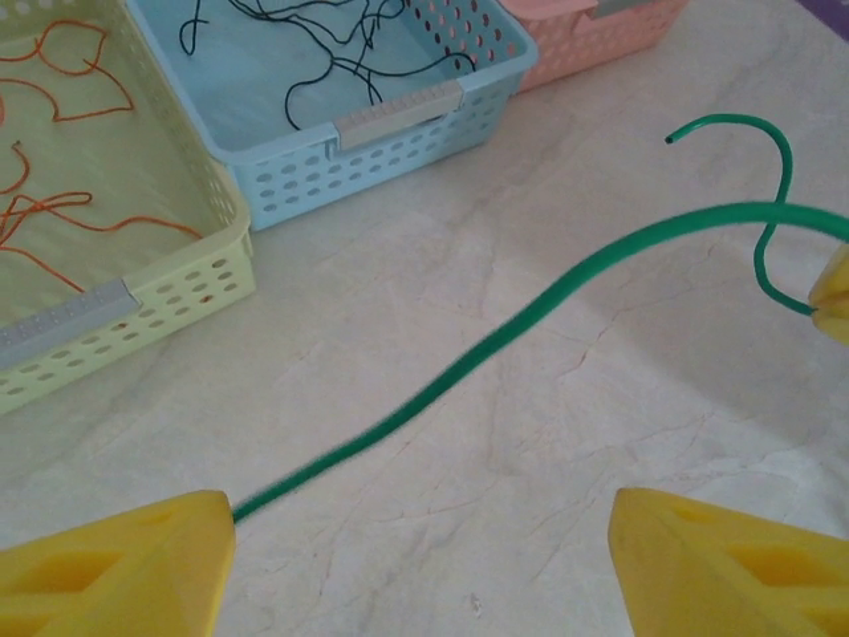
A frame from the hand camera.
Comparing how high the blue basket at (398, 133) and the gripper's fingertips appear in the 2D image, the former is higher.
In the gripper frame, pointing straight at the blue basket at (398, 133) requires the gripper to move up.
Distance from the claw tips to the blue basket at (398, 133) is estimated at 268 mm.
